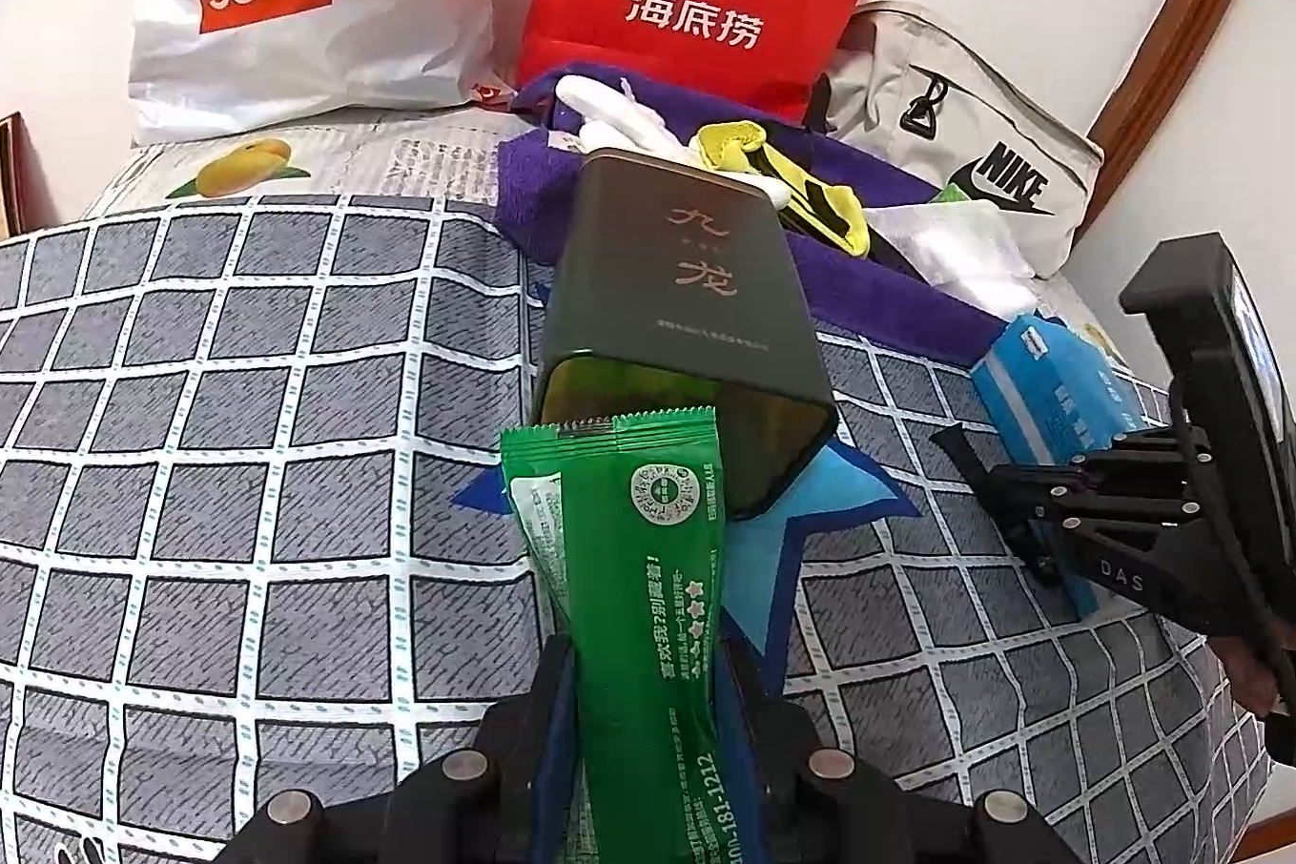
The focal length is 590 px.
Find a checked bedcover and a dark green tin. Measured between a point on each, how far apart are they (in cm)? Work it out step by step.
Checked bedcover: pixel (176, 463), depth ≈ 14.4 cm
Dark green tin: pixel (692, 300), depth ≈ 15.1 cm
Gap across the image ≈ 16.8 cm
Depth gap = 15.1 - 14.4 = 0.7 cm
Total distance = sqrt(gap across the image^2 + depth gap^2) = sqrt(16.8^2 + 0.7^2) = 16.8 cm
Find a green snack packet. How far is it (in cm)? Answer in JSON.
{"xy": [644, 606], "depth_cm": 12.4}
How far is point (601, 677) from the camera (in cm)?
11.7
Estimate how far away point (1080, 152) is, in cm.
39.9
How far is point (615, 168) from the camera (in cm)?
18.4
